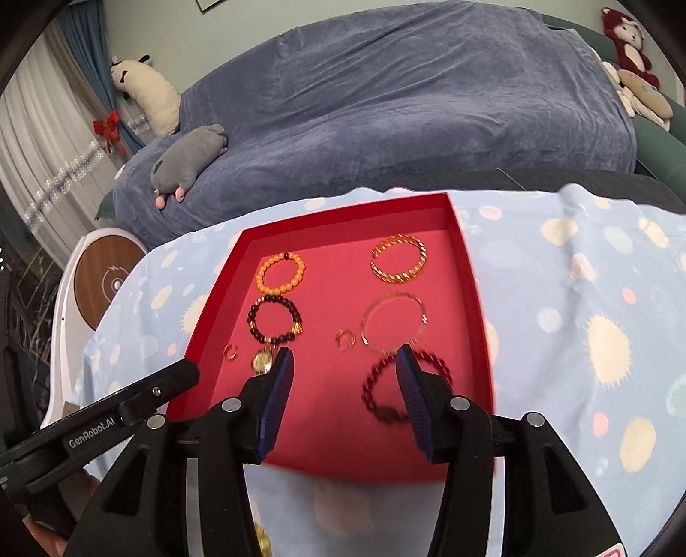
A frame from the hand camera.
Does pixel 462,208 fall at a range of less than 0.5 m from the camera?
Yep.

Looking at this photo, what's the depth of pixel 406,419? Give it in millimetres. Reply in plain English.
Pixel 406,419 sits 167 mm from the camera.

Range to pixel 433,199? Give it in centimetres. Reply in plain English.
Looking through the camera, pixel 433,199 is about 24.2 cm away.

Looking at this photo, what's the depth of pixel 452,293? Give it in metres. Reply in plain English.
Along the camera's viewing axis, pixel 452,293 is 0.219 m out.

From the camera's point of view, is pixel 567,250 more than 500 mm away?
Nope.

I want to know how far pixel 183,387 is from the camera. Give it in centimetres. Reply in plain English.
Pixel 183,387 lies at roughly 13.4 cm from the camera.

